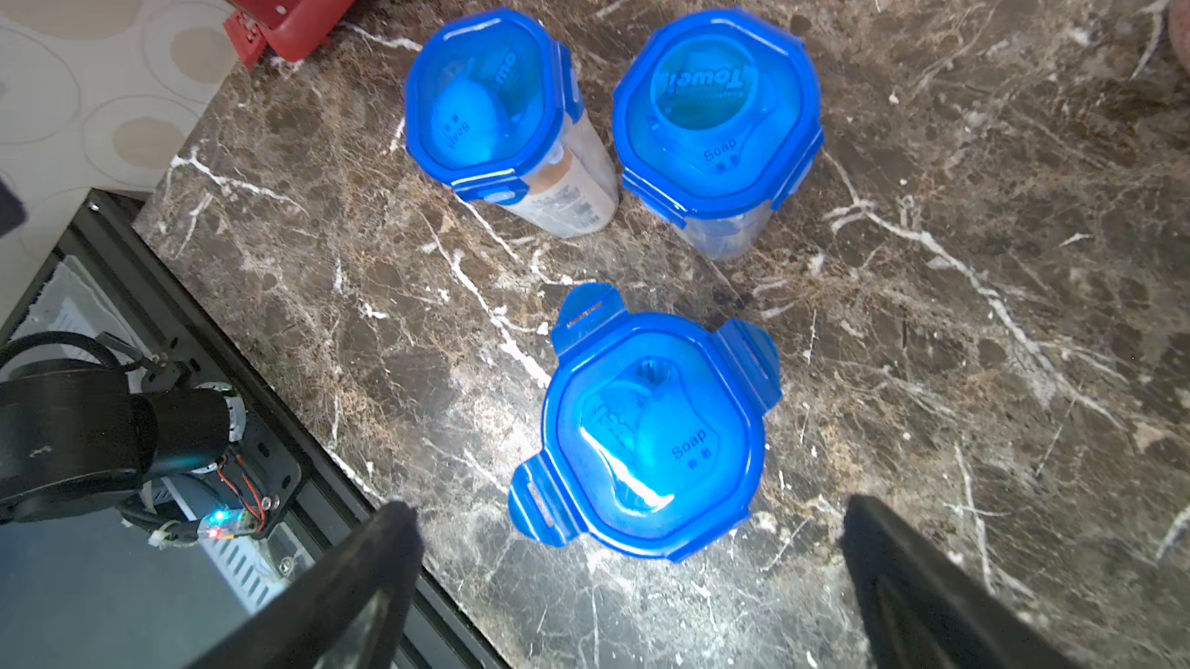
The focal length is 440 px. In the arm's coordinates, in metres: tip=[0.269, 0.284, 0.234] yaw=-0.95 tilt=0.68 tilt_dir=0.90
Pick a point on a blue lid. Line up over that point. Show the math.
Blue lid: at (661, 396)
Where the gripper would land: (677, 454)
Error right in the image ~ -0.007 m
Error up in the image ~ 0.020 m
Image right, in the arm's axes = (cos(yaw), sin(yaw)) = (cos(-0.95), sin(-0.95)) = (0.582, -0.813)
Image up, in the arm's axes = (-sin(yaw), cos(yaw)) = (0.813, 0.582)
Move = error right * image right + error up * image up = -0.007 * (0.582, -0.813) + 0.020 * (0.813, 0.582) = (0.012, 0.017) m
Target = tip + move = (0.269, 0.284) + (0.012, 0.017) = (0.281, 0.301) m
Distance to move = sqrt(0.012**2 + 0.017**2) = 0.021 m
Lined up before moving (within 0.02 m)? 0.021 >= 0.02, so no
